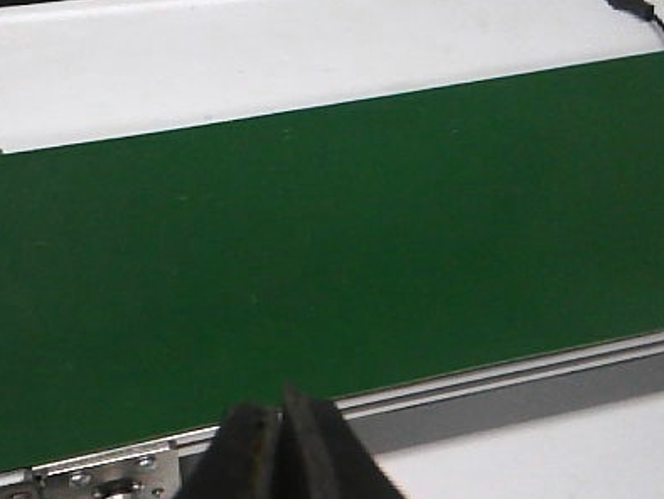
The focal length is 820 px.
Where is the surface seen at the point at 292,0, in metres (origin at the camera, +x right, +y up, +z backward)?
(-0.026, 0.162, -0.544)

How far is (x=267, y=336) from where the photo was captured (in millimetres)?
328

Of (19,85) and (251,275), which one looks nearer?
(251,275)

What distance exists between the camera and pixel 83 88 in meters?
0.484

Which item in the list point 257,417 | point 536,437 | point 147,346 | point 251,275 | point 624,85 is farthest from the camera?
point 624,85

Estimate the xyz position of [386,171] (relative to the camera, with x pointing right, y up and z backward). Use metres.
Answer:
(0.025, 0.036, -0.381)

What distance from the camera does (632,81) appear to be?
0.426 meters

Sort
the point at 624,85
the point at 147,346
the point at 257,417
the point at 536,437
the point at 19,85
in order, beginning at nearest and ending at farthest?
the point at 257,417
the point at 147,346
the point at 536,437
the point at 624,85
the point at 19,85

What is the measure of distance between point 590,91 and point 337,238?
6.15 inches

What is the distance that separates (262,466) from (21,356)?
24.5 cm

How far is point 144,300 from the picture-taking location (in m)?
0.332

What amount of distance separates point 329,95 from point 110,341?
237 mm

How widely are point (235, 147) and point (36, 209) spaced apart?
9.3 centimetres

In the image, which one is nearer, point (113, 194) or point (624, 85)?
point (113, 194)

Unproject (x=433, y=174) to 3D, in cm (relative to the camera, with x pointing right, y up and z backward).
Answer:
(4.6, 3.4, -38.2)

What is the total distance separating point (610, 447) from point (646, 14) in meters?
0.305

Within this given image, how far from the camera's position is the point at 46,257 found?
339 millimetres

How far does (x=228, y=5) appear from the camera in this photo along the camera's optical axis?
0.535 metres

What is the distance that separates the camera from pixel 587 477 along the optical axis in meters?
0.379

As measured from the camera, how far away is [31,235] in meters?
0.345

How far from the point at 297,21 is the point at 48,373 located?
308 mm

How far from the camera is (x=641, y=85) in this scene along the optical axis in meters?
0.424
